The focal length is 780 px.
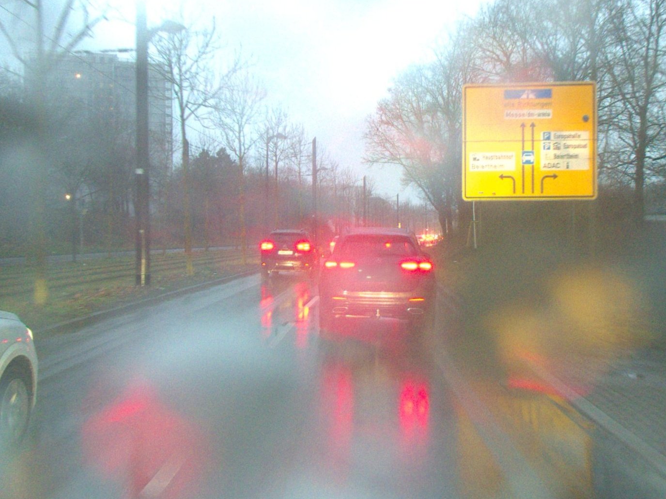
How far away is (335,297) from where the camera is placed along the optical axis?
11480mm

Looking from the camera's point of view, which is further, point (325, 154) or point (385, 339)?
point (325, 154)

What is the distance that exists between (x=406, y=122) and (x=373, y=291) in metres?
10.2

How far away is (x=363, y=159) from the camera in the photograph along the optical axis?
2101 centimetres

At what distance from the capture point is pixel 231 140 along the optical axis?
110 ft

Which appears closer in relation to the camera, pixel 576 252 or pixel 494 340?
pixel 494 340

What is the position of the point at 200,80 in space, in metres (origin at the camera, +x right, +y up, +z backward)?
(-4.24, 5.19, -25.30)

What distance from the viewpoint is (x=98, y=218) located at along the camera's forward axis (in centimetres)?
7683

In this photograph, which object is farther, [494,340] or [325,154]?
[325,154]

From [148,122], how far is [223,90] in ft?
18.7

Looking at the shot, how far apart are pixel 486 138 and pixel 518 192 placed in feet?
5.26

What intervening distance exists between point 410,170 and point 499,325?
999 centimetres

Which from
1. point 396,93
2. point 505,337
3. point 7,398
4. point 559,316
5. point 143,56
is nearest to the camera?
point 7,398

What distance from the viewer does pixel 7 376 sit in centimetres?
493

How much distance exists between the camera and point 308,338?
37.7 feet

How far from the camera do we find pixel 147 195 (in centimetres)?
1944

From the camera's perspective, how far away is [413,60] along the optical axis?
808 inches

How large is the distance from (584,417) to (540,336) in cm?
1032

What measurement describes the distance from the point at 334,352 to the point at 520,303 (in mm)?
5639

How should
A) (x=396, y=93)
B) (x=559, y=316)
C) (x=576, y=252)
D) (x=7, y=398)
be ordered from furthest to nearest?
(x=576, y=252), (x=396, y=93), (x=559, y=316), (x=7, y=398)

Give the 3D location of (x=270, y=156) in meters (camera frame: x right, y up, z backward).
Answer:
(-3.50, 4.97, -44.03)

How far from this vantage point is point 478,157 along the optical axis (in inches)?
812

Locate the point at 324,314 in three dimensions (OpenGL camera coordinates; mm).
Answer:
(-121, -905, -11421)
